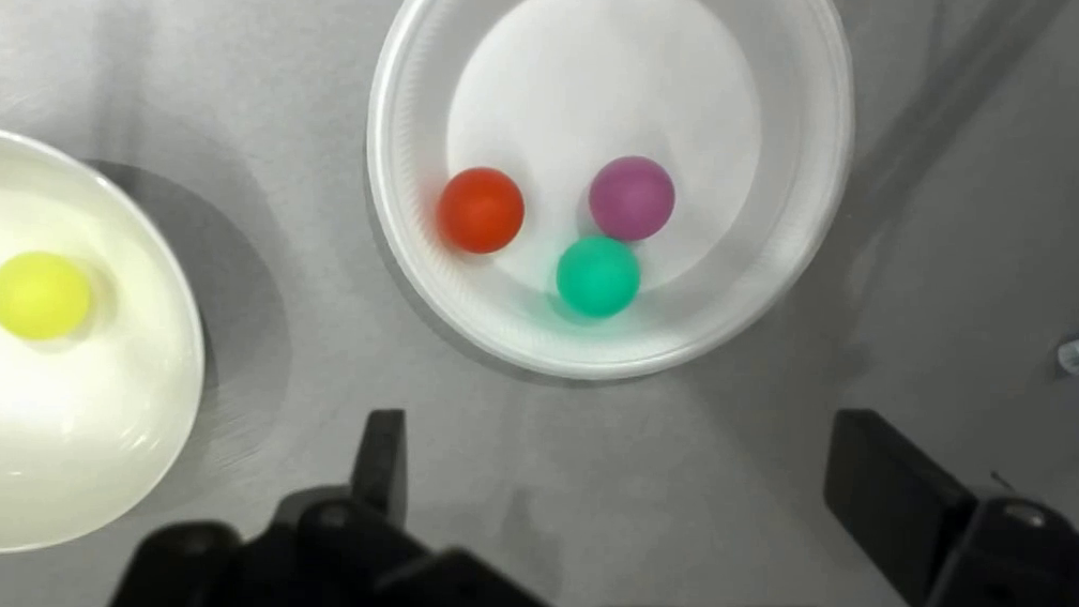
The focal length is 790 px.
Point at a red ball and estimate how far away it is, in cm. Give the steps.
Position in the image: (482, 210)
Opposite edges: (479, 168), (479, 254)
Size in pixels = 254 - 168 = 86 px
Real size ≈ 3.9 cm
Distance = focal length * real size / size in pixels = 790 * 3.9 / 86 = 35.8 cm
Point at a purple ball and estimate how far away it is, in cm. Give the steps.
Position in the image: (631, 198)
Opposite edges: (600, 229), (662, 167)
Size in pixels = sqrt((662 - 600)^2 + (229 - 167)^2) = 88 px
Real size ≈ 3.8 cm
Distance = focal length * real size / size in pixels = 790 * 3.8 / 88 = 34.1 cm
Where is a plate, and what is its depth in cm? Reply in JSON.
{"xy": [610, 65], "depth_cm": 36.9}
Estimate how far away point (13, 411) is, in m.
0.377
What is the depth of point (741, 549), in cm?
46.2
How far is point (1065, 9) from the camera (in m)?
0.380
